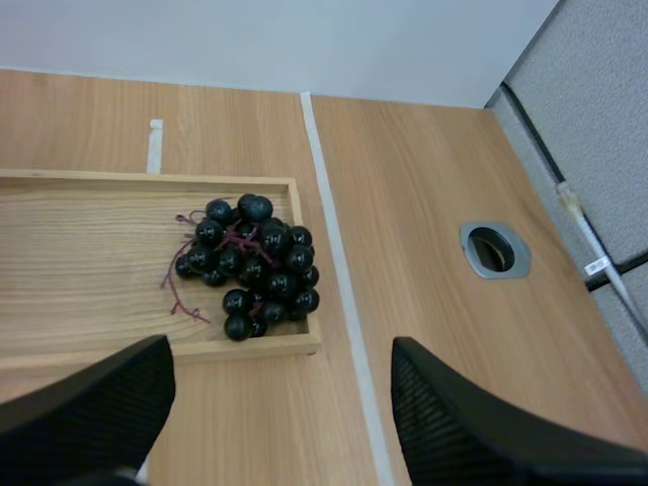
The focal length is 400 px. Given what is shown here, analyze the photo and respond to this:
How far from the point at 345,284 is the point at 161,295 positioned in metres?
0.15

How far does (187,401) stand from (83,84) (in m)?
0.34

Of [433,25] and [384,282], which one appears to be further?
[433,25]

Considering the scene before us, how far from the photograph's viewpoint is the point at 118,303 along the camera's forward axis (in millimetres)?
294

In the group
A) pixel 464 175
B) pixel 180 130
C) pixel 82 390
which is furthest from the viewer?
pixel 464 175

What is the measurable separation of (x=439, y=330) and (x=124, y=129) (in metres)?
0.36

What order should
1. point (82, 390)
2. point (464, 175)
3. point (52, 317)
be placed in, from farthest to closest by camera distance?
point (464, 175), point (52, 317), point (82, 390)

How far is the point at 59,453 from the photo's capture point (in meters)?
0.07

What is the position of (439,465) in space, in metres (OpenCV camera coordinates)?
(0.022, 0.043, 0.077)

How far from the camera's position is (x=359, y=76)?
18.45 inches

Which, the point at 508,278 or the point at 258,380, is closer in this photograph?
the point at 258,380

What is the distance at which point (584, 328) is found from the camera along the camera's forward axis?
395 mm

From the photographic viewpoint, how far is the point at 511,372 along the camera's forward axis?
349 millimetres

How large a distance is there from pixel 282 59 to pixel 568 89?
322 mm

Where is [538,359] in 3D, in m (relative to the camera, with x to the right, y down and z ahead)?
(0.196, 0.106, 0.362)

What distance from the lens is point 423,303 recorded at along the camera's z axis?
365mm

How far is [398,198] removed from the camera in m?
0.43

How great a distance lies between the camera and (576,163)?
438 millimetres

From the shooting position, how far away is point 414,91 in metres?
0.50

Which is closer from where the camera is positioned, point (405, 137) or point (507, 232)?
point (507, 232)

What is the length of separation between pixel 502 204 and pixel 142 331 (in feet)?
1.31

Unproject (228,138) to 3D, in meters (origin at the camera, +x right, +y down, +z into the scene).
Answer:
(-0.104, -0.113, 0.412)

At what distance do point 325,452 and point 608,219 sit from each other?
1.206 ft
